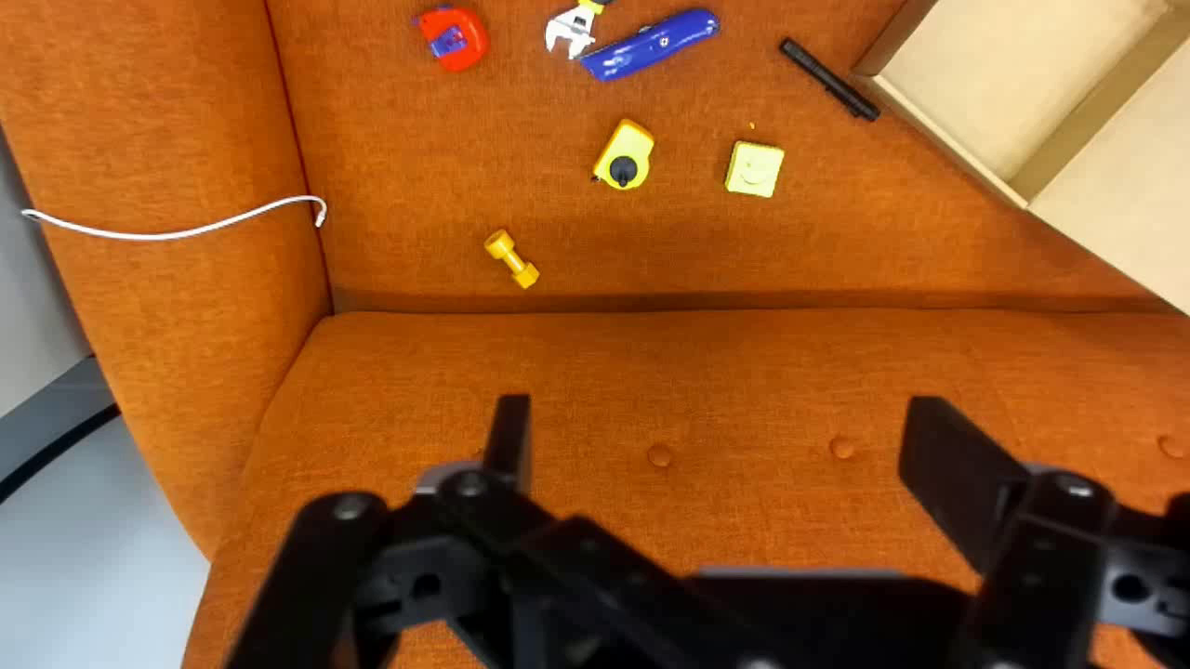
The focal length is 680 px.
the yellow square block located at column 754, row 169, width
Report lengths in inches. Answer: The yellow square block located at column 754, row 169 measures 2.1 inches across.
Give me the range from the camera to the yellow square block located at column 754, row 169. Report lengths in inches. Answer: Seen from the camera, the yellow square block located at column 754, row 169 lies at a depth of 28.7 inches.
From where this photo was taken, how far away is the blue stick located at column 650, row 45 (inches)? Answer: Looking through the camera, the blue stick located at column 650, row 45 is about 26.4 inches away.
